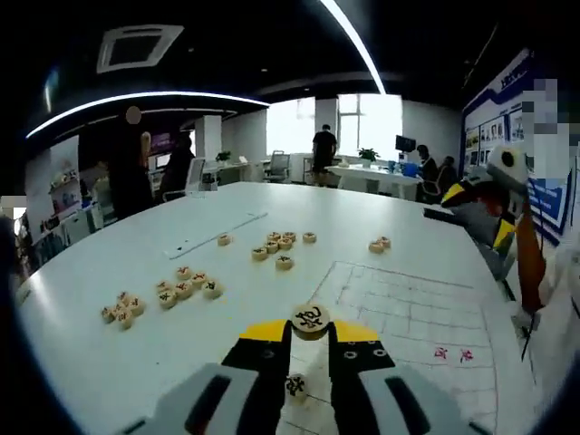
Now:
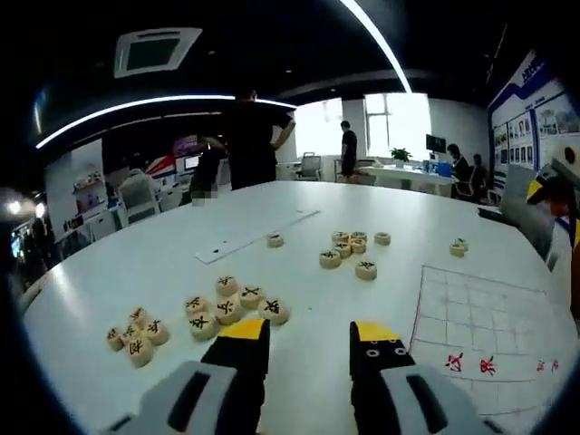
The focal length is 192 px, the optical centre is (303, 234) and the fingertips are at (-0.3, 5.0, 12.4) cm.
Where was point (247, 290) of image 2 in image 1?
[197, 275]
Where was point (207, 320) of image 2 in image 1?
[169, 295]
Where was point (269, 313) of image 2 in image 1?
[208, 289]
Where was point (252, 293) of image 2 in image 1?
[200, 277]
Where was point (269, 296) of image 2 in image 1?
[210, 279]
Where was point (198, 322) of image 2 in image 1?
[163, 296]
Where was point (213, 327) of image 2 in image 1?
[173, 299]
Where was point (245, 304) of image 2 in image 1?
[194, 285]
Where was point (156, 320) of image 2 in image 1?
[136, 298]
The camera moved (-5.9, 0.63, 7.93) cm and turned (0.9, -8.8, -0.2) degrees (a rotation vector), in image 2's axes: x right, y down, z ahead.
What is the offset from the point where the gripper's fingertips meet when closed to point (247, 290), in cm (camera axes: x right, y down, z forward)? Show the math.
Same point in image 1: (197, 275)
Lens distortion: too large to triangulate
Depth ≈ 18.5 cm
Right of the camera ≈ -5.7 cm
Down from the camera ≈ 5.7 cm
Offset = (right, down, depth) − fingertips = (-5.7, 5.7, 18.5) − (-0.3, 5.0, 12.4) = (-5.4, 0.7, 6.1) cm
Would the fingertips close on that exact spot? no
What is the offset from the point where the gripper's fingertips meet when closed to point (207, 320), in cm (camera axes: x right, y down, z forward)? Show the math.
Same point in image 1: (169, 295)
Lens distortion: too large to triangulate
Depth ≈ 14.3 cm
Right of the camera ≈ -8.6 cm
Down from the camera ≈ 7.7 cm
Offset = (right, down, depth) − fingertips = (-8.6, 7.7, 14.3) − (-0.3, 5.0, 12.4) = (-8.3, 2.7, 1.9) cm
Would the fingertips close on that exact spot? no
